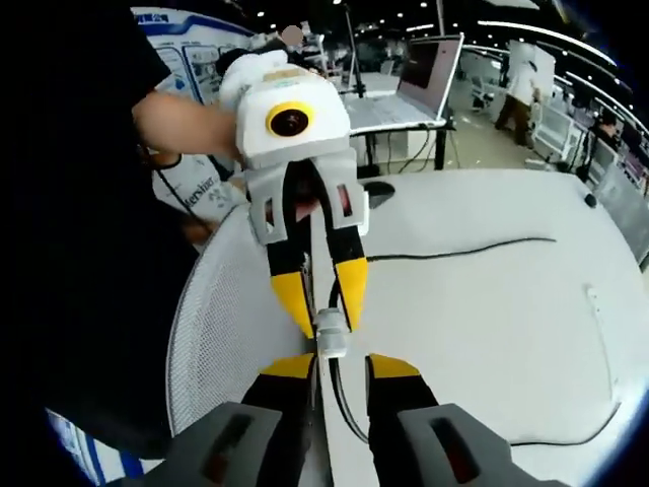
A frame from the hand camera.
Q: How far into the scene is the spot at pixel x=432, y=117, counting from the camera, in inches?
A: About 15.4 inches.
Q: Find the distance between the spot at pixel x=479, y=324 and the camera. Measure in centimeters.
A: About 25.6 centimeters.
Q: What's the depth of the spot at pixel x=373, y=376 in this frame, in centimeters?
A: About 7.9 centimeters.
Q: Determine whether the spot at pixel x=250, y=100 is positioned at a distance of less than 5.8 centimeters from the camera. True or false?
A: False.
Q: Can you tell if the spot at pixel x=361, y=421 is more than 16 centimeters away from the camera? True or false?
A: True.
